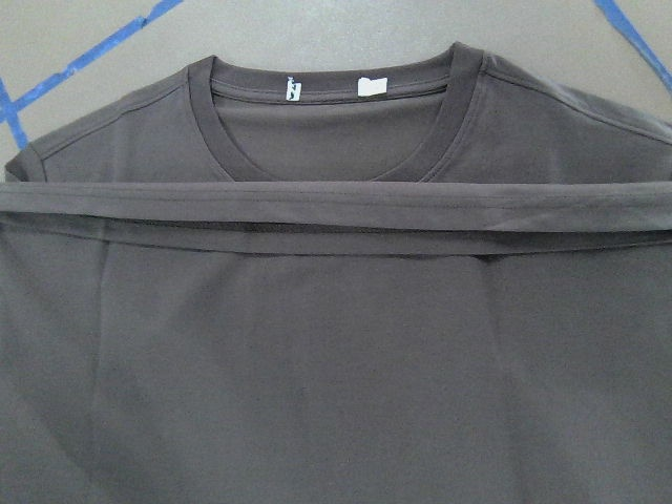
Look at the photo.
(1) Estimate how far from the lens the spot at pixel (92, 273) is.
Solution: 0.340m
(2) Estimate how far from the lens the spot at pixel (417, 461) is.
Solution: 0.290m
(3) Estimate how far from the lens the spot at pixel (230, 175) is.
Solution: 0.329m
(4) Estimate how far from the lens the spot at pixel (358, 198) is.
Solution: 0.314m
